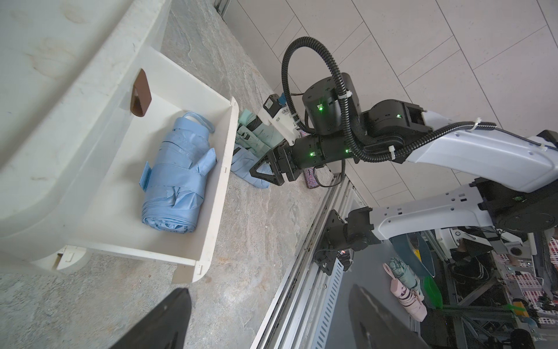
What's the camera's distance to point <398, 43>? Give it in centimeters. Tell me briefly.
The distance between the lens and point <398, 43> is 53.4cm.
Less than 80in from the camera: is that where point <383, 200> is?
yes
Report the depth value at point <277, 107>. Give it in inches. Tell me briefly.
From where the picture was taken, point <277, 107> is about 14.9in away.
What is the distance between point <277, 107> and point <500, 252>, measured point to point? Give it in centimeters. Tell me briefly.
Measured point to point, point <277, 107> and point <500, 252> are 46.1cm apart.
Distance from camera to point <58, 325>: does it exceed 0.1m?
yes
